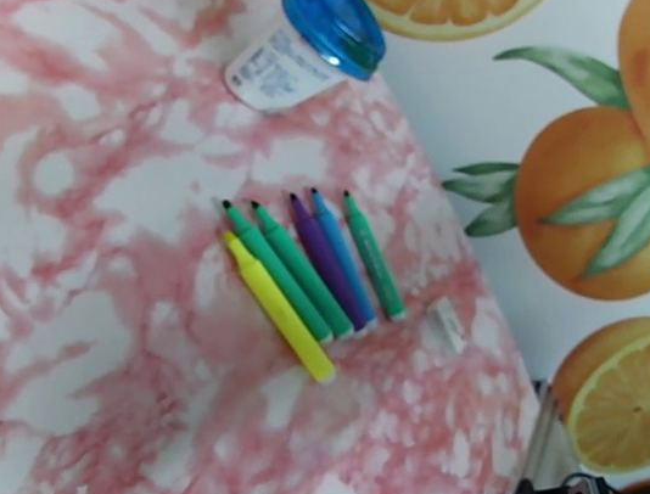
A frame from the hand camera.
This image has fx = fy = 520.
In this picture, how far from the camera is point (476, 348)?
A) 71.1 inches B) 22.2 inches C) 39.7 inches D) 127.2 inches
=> B
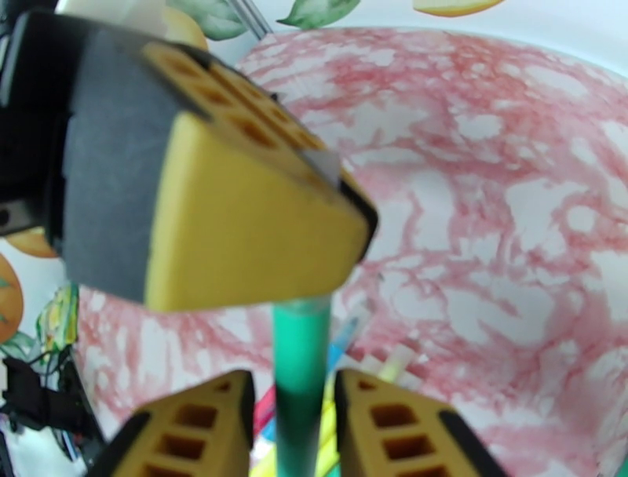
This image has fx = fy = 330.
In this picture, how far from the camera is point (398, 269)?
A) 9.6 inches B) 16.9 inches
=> A
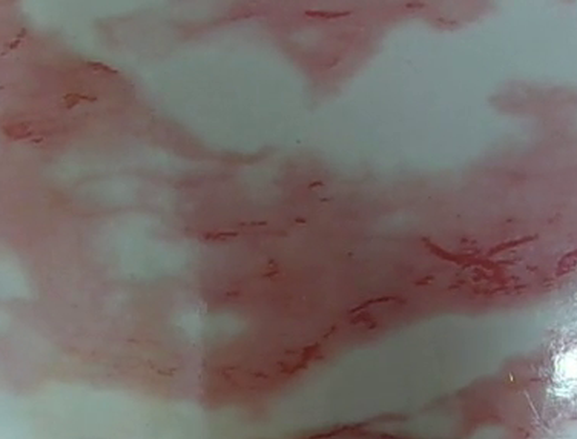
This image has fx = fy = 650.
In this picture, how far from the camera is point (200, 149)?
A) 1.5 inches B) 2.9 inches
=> B
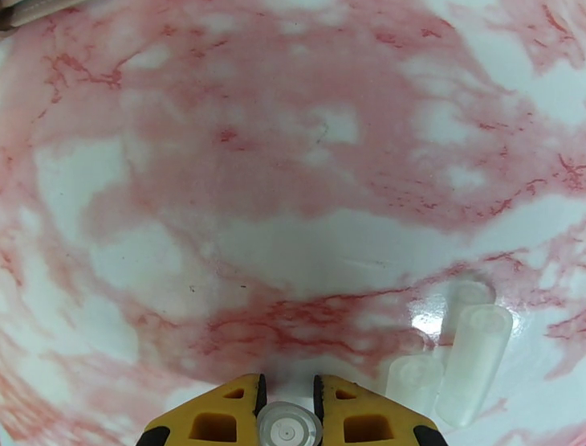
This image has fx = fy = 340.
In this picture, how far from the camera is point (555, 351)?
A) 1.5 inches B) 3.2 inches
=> B
